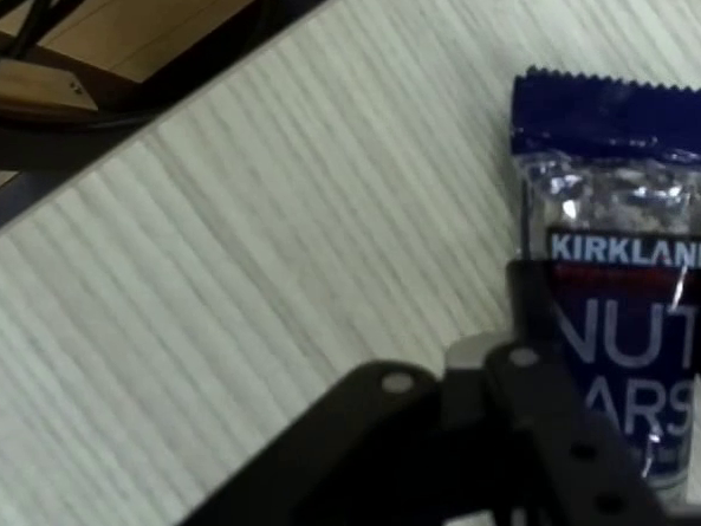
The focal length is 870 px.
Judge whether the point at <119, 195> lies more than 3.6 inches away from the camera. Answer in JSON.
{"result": true}
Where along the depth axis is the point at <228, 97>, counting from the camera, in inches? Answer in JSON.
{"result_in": 8}
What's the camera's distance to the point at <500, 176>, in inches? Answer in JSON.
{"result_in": 8}
